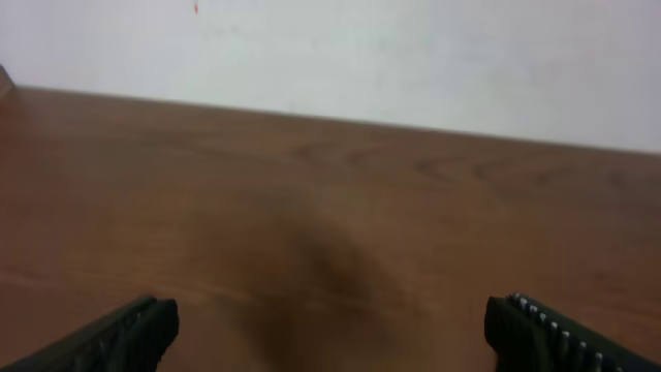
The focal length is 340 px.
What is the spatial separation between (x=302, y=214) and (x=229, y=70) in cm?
27.5

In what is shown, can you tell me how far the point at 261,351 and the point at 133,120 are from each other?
0.431 m

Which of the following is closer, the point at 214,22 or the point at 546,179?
the point at 214,22

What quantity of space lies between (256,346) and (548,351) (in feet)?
1.031

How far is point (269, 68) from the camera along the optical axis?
0.536 m

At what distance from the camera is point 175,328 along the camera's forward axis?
0.100 m

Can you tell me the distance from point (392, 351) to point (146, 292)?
0.269 m

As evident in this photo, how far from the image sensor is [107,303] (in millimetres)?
347

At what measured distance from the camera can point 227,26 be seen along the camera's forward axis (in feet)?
1.614

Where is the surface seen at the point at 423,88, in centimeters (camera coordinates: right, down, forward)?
(14.8, -16.2, 54.9)

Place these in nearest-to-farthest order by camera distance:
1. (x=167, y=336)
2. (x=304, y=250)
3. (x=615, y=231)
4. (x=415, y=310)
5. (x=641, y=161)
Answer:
(x=167, y=336) → (x=415, y=310) → (x=304, y=250) → (x=615, y=231) → (x=641, y=161)

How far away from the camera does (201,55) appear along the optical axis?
52.6cm

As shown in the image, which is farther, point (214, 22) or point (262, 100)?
point (262, 100)

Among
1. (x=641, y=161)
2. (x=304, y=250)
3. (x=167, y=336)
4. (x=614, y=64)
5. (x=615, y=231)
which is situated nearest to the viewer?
(x=167, y=336)

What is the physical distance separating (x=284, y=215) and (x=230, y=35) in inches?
11.26

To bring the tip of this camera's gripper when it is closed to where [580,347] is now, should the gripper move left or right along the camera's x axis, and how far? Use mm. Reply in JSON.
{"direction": "right", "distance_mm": 48}

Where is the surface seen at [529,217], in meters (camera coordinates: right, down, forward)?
(0.282, 0.044, 0.480)

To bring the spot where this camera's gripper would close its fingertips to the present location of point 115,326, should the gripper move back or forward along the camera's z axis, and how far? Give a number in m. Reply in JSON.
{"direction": "back", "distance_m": 0.023}

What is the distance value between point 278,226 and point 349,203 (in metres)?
0.104

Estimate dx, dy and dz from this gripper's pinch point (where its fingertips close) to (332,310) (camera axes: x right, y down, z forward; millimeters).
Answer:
(-1, 100, 268)

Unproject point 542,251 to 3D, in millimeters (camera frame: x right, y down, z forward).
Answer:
(277, 85, 441)

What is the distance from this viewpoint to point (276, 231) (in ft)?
1.394

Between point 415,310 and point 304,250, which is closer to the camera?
point 415,310

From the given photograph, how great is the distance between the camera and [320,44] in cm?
50.5

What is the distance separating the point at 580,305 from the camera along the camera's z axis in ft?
1.293

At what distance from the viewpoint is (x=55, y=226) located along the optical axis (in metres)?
0.401

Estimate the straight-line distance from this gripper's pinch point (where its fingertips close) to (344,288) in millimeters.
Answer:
299
